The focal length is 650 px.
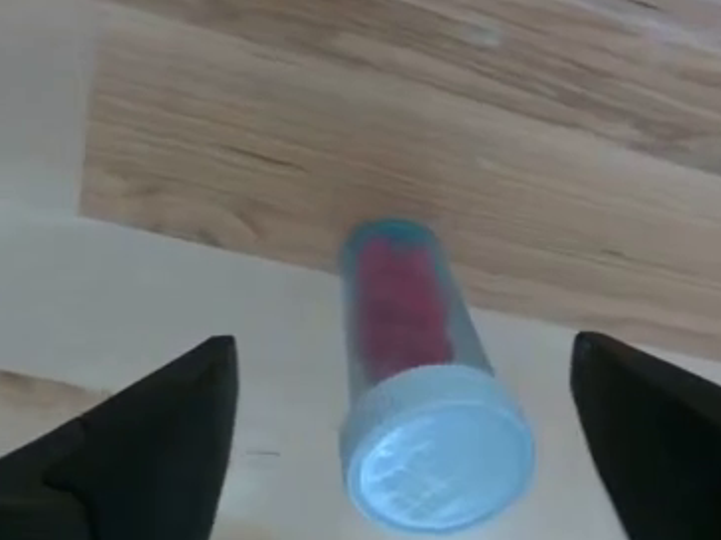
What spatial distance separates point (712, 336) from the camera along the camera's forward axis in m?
0.16

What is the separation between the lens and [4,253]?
134mm

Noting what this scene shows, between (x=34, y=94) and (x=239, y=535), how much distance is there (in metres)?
0.12

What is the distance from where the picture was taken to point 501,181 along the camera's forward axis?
135mm

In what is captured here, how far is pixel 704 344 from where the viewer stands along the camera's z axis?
158 millimetres

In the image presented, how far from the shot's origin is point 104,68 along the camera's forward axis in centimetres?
11.9

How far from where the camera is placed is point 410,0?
0.12 metres

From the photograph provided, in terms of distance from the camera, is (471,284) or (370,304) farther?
(471,284)

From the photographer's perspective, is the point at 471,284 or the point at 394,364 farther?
the point at 471,284

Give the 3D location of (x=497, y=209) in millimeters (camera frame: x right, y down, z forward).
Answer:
(29, -13, 138)

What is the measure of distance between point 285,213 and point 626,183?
7.3 cm

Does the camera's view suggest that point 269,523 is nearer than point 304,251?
No

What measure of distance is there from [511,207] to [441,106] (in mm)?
27

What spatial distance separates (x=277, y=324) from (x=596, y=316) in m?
0.07

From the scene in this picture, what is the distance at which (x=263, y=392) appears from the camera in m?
0.16

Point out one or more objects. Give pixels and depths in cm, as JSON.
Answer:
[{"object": "white cap", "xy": [424, 409], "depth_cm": 8.1}]

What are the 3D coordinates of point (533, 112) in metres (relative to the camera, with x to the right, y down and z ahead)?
(0.035, -0.032, 0.129)

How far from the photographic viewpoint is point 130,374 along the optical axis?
0.15 meters
